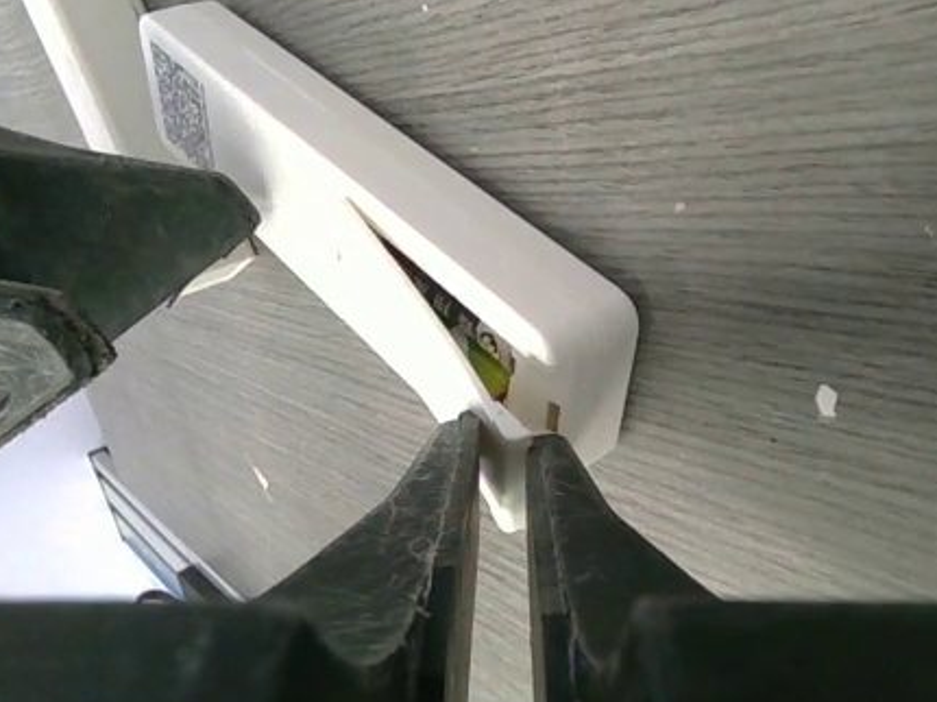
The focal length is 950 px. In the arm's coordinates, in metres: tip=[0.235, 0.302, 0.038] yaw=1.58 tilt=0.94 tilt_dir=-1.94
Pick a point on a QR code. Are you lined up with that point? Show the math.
QR code: at (179, 90)
Spot straight below the gripper: (602, 403)
Offset right in the image: about -0.119 m
Offset up in the image: about 0.028 m
Image right, in the arm's axes = (cos(yaw), sin(yaw)) = (cos(1.58), sin(1.58)) = (-0.009, 1.000)
Image up, in the arm's axes = (-sin(yaw), cos(yaw)) = (-1.000, -0.009)
Move = offset right * image right + offset up * image up = -0.119 * (-0.009, 1.000) + 0.028 * (-1.000, -0.009) = (-0.027, -0.119) m
New position = tip + move = (0.235, 0.302) + (-0.027, -0.119) = (0.208, 0.183) m
Length of the move = sqrt((-0.027)^2 + (-0.119)^2) = 0.122 m
Lined up (within 0.02 m)? 0.122 >= 0.02, so no
